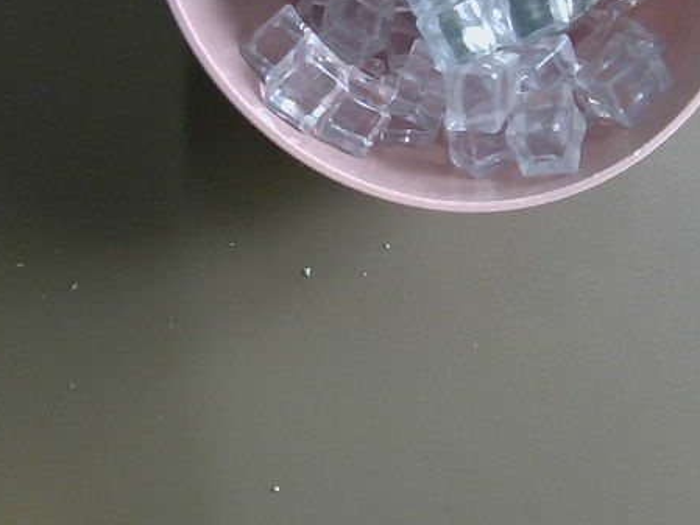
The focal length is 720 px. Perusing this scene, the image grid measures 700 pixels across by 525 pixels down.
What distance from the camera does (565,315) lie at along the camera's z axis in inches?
13.32

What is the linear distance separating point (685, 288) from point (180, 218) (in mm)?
240

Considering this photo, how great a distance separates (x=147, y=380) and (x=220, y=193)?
0.089 metres

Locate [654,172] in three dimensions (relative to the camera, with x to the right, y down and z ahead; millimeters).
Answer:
(145, -43, 333)

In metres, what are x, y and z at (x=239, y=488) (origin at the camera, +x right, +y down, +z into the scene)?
(-0.050, 0.103, 0.338)

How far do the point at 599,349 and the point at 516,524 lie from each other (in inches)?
3.67

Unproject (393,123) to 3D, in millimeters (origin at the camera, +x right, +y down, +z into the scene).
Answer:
(17, -54, 278)

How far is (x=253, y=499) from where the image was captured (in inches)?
13.36

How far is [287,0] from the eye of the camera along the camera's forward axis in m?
0.293

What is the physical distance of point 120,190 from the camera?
12.54 inches

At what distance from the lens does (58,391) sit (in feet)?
1.074

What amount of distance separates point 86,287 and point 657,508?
0.290m

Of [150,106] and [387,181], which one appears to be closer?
[387,181]

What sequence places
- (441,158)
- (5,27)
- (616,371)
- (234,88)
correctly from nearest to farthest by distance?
1. (234,88)
2. (441,158)
3. (5,27)
4. (616,371)

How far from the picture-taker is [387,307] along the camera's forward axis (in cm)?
33.2

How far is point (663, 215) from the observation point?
0.336 meters

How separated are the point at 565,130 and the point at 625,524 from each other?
0.218 metres

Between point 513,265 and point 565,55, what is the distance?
0.113 meters

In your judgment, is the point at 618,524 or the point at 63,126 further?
the point at 618,524

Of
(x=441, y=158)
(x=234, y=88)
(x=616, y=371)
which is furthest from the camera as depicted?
(x=616, y=371)

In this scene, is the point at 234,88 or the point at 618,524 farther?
the point at 618,524

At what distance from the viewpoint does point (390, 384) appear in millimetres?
337

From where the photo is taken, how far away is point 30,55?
0.309 metres
